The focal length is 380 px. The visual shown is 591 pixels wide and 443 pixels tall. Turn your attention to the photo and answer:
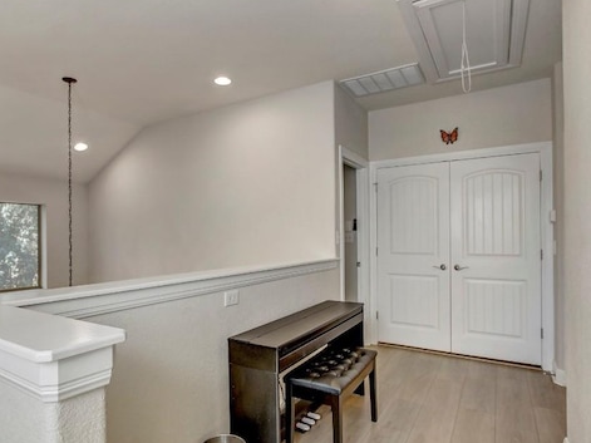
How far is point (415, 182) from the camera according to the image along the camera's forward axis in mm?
4221

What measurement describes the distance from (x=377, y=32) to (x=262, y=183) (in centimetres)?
167

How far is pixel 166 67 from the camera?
10.1 ft

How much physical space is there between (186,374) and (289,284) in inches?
43.3

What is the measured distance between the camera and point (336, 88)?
11.7 feet

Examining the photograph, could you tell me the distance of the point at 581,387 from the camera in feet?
6.18

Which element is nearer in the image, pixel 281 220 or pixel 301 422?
pixel 301 422

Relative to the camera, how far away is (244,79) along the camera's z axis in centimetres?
338

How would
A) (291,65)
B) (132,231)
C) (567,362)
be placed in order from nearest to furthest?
1. (567,362)
2. (291,65)
3. (132,231)

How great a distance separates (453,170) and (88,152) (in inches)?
168

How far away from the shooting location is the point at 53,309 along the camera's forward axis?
1.28 meters

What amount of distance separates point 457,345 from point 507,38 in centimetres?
277

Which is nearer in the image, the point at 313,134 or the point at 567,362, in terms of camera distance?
the point at 567,362

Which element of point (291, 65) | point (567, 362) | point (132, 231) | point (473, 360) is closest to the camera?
point (567, 362)

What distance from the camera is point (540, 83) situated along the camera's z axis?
12.3 feet

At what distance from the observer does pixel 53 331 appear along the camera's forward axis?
2.77 feet

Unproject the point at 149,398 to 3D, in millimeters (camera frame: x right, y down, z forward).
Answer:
(-650, 789, 1626)

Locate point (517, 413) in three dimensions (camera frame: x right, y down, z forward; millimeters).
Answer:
(1532, 1340, 2779)

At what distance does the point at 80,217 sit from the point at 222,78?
332 centimetres

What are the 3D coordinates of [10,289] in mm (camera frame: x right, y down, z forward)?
(-3648, 866, 4552)

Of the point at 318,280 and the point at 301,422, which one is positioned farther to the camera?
the point at 318,280

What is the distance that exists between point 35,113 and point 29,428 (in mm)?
3852

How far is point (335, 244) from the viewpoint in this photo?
3472 mm
